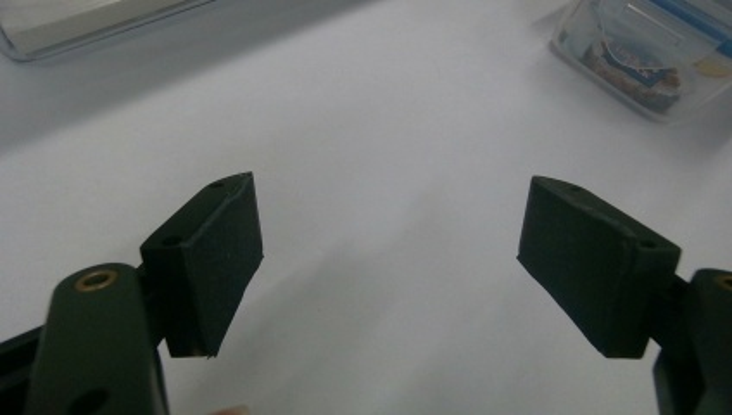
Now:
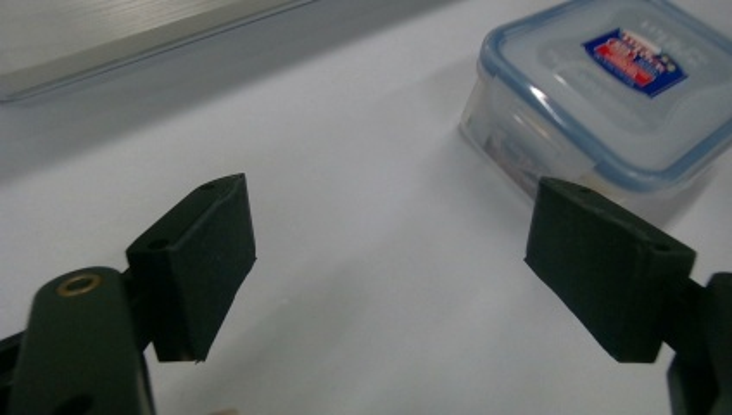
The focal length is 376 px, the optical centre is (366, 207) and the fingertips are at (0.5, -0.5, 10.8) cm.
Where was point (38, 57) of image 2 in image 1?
[57, 14]
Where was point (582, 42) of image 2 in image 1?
out of view
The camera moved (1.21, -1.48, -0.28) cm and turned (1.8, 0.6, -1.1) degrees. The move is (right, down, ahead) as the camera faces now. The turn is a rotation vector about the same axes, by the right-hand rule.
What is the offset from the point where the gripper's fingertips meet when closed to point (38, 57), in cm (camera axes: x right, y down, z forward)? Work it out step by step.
In image 1: (57, 14)
Lens distortion: small
Without the rotation = (57, 14) rotated by (-1.8, -0.6, 1.1) degrees = (59, 21)
Disparity in y = 21 − 57 = -36 px
Pixels from centre = 21 − 207 = -186 px
Depth = (focal length × move down − pixels from centre × move ahead) ÷ disparity = (376 × (-1.48) − (-186) × (-0.28)) ÷ (-36) = (-556.48 − 52.08) ÷ (-36) = -608.56 ÷ (-36) = 16.9 cm
Right of the camera ≈ -14.9 cm
Down from the camera ≈ -6.8 cm
From the fingertips = (right, down, depth) − fingertips = (-14.9, -6.8, 16.9) − (0.5, -0.5, 10.8) = (-15.4, -6.3, 6.1) cm
Would closing now pinch that exact spot? no
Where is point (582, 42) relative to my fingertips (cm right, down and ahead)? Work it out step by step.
In image 1: out of view, so can't triangulate
Depth by eye ≈ 16.2 cm
Right of the camera = (x − centre x) × depth ÷ focal length = (582 − 366) × 16.2 ÷ 376 = 9.3 cm
Down from the camera = (y − centre y) × depth ÷ focal length = (42 − 207) × 16.2 ÷ 376 = -7.1 cm
From the fingertips = (right, down, depth) − fingertips = (9.3, -7.1, 16.2) − (0.5, -0.5, 10.8) = (8.8, -6.6, 5.4) cm
Would closing now pinch that exact spot? no
